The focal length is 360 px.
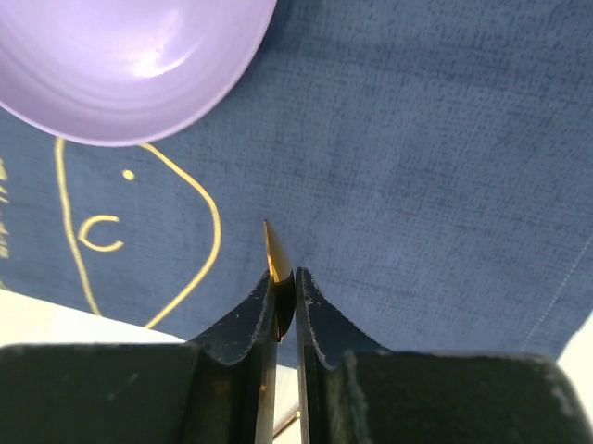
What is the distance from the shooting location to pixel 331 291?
235mm

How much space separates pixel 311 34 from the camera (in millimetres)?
173

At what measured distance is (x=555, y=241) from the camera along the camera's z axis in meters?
0.194

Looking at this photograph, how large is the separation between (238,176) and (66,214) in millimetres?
133

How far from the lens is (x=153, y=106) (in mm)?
198

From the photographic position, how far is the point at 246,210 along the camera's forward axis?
221mm

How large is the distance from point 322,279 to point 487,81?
5.53 inches

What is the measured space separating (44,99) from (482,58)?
228 mm

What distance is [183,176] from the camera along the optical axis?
0.712ft

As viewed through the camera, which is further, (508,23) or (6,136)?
(6,136)

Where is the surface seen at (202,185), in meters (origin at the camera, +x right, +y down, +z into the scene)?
(-0.056, -0.024, 0.218)

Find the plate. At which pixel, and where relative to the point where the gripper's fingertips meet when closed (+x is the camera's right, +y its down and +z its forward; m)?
[120, 55], offset (-0.091, -0.111, 0.044)

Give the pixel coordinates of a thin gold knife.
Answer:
(274, 250)

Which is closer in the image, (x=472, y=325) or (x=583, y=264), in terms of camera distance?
(x=583, y=264)

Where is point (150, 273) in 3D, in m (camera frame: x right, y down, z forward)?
(-0.104, 0.034, 0.258)

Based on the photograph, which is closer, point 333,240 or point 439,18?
point 439,18

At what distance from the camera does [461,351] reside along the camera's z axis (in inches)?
9.30

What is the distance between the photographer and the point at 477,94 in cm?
17.1

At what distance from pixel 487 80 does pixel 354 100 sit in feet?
0.203
